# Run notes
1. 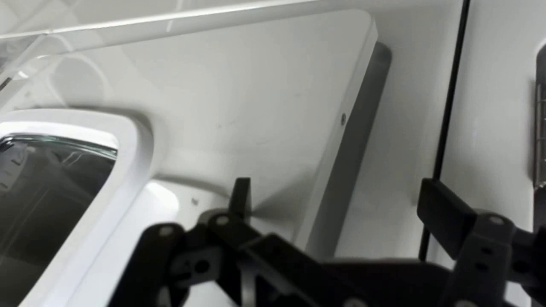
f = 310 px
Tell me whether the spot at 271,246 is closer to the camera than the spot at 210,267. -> yes
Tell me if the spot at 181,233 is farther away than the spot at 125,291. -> yes
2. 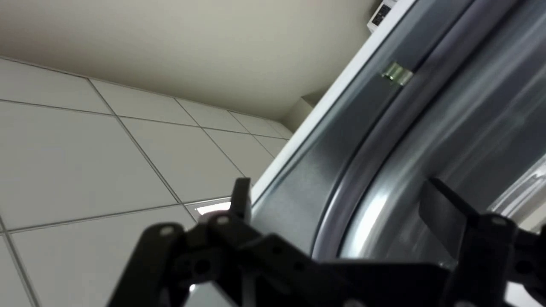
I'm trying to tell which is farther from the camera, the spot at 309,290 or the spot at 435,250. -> the spot at 435,250
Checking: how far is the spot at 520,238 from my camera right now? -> about 11.4 cm
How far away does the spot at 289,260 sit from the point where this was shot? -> about 8.8 cm
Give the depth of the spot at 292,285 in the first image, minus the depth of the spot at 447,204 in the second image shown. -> -5.7 cm
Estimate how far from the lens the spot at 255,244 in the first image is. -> about 9.4 cm
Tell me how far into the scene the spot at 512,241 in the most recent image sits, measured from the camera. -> about 10.4 cm
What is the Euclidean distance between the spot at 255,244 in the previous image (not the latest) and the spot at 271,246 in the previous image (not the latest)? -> about 0.5 cm
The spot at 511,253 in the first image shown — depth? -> about 9.2 cm
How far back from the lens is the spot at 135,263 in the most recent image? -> about 9.3 cm
